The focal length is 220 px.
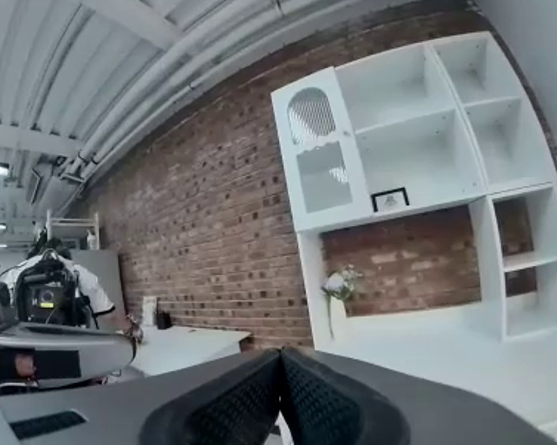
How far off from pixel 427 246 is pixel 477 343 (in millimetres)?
455

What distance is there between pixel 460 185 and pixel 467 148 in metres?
0.198

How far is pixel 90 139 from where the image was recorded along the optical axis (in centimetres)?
167.8

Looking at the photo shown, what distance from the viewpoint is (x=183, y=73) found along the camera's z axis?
132.2 cm

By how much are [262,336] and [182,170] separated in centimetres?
130.3

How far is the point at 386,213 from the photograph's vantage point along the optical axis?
0.715 m

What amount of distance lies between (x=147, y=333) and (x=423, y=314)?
1.767m

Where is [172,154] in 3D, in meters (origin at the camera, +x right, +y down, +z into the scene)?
(-0.860, -0.555, 1.695)

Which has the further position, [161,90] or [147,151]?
[147,151]

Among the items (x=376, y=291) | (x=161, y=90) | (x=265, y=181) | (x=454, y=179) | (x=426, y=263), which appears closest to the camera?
(x=454, y=179)

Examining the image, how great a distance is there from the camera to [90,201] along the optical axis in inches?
99.73

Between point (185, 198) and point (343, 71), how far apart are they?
1299 mm

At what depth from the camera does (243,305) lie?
1.304m

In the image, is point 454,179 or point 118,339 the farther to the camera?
point 454,179

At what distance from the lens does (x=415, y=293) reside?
34.68 inches

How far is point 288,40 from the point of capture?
4.087ft

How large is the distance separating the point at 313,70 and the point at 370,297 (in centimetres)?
128.9

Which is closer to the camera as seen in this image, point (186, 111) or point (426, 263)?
point (426, 263)

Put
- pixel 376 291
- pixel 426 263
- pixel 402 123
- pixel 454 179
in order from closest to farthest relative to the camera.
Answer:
1. pixel 402 123
2. pixel 454 179
3. pixel 426 263
4. pixel 376 291

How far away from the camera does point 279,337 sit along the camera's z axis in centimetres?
118.0

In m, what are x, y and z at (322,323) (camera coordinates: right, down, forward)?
(0.187, 0.427, 0.885)

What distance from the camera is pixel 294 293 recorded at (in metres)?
1.158

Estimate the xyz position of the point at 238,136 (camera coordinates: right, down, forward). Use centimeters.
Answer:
(-25.7, -55.2, 138.9)
